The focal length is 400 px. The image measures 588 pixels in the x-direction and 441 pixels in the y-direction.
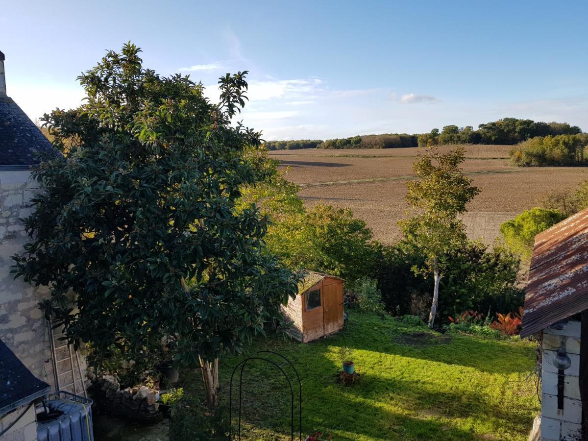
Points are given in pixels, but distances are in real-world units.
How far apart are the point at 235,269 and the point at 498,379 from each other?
8343 millimetres

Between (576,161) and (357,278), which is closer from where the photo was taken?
(357,278)

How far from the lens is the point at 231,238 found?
21.7 feet

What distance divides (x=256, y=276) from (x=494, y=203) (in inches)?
1448

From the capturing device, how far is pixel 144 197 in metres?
6.48

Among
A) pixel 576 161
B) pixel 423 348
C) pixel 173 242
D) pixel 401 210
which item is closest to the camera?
pixel 173 242

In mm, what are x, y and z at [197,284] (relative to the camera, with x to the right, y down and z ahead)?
(-1832, 1217, 7609)

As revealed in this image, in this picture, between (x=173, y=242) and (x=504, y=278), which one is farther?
(x=504, y=278)

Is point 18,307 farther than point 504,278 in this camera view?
No

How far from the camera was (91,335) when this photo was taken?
7094 mm

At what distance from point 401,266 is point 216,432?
12538 mm

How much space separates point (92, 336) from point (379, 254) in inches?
534

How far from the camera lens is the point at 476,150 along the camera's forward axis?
65688mm

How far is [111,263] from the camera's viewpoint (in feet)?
21.5

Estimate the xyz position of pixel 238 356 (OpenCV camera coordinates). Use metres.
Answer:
(-1.67, 4.13, 12.14)

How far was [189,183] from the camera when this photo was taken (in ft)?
21.2

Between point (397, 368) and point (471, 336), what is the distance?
4122 millimetres

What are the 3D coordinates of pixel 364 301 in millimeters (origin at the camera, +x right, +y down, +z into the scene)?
(2907, 3353, 16531)

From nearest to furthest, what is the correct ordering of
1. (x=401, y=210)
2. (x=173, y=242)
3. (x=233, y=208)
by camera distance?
(x=173, y=242) < (x=233, y=208) < (x=401, y=210)

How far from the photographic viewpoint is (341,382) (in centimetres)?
1060

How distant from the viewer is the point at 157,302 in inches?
249

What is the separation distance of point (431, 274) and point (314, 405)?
9867 mm

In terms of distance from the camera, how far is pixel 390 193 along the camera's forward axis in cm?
4359
